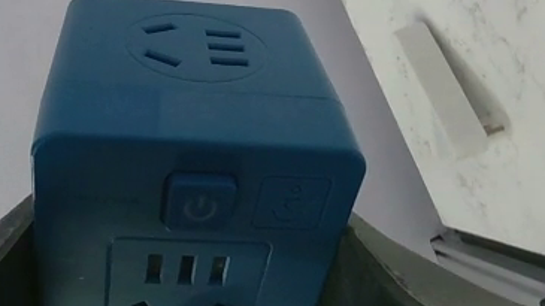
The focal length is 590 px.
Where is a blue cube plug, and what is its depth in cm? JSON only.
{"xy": [200, 163], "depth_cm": 10.1}
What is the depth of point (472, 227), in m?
0.63
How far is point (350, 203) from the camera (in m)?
0.11
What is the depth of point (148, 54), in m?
0.12
